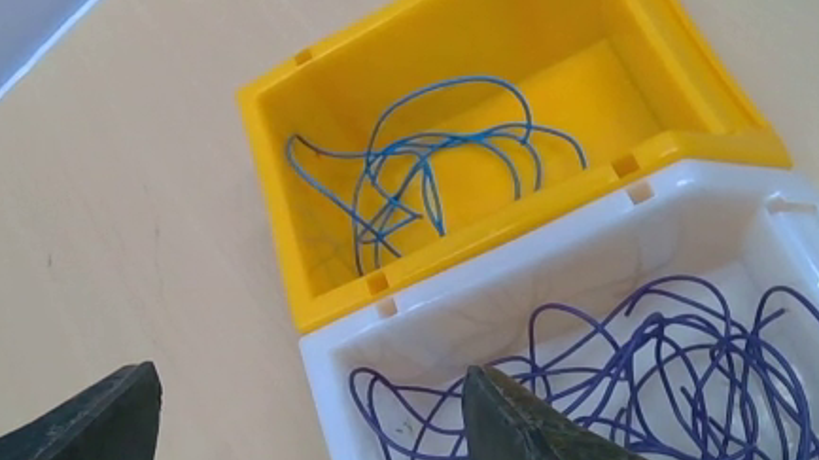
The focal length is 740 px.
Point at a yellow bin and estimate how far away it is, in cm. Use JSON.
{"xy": [562, 12], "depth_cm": 31.5}
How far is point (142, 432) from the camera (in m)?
0.144
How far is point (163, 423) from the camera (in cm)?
37.4
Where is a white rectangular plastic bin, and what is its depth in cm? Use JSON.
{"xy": [751, 230], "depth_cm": 25.3}
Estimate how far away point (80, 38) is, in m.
0.507
